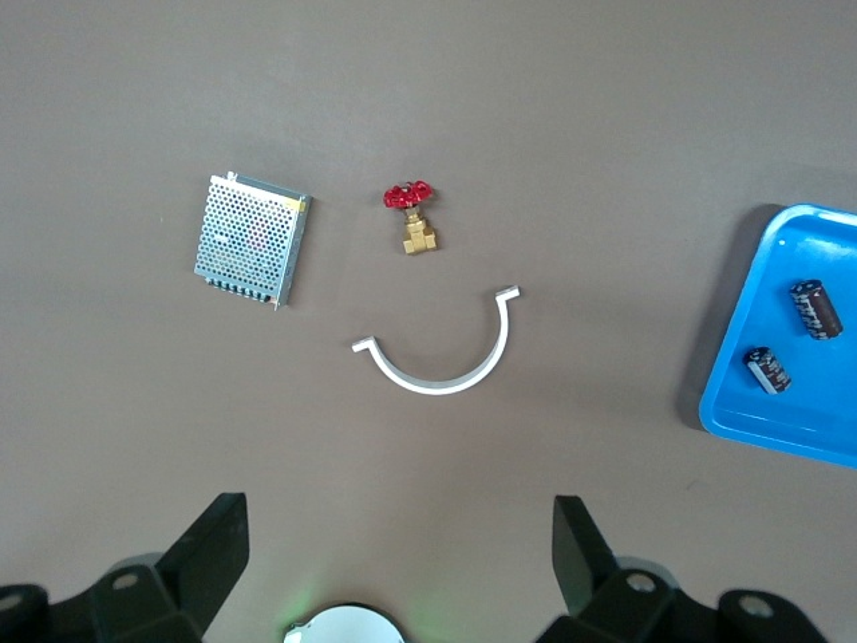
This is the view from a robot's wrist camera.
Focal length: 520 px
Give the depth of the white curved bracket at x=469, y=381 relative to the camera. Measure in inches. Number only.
23.4
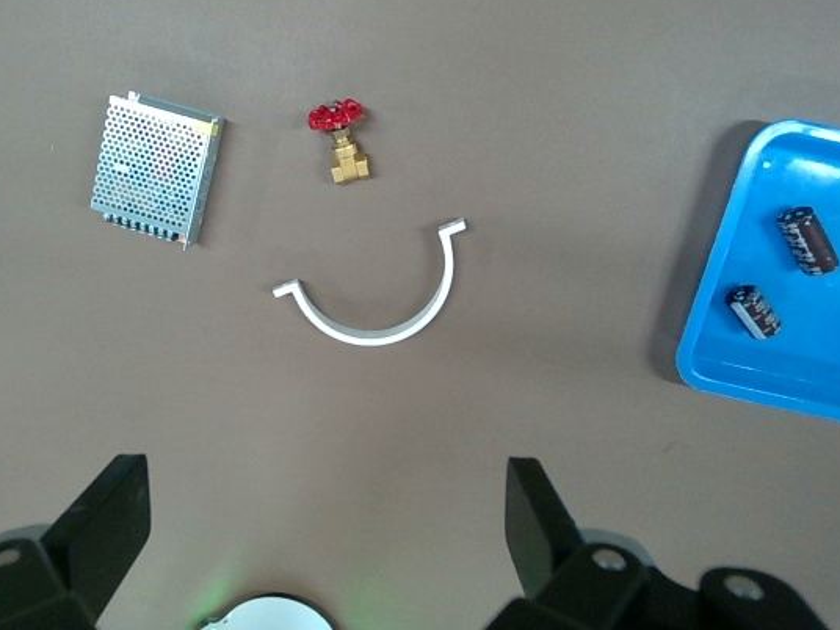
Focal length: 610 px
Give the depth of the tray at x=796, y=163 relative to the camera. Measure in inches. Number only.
22.3
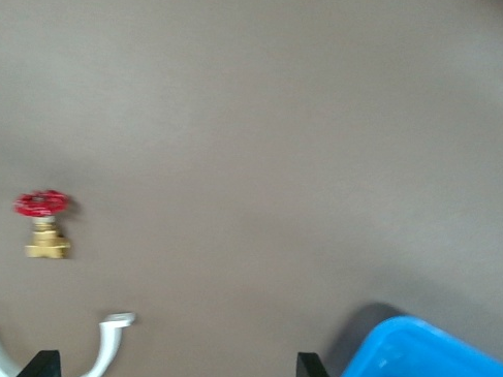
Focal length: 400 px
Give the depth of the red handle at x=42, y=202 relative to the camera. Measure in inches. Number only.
16.3
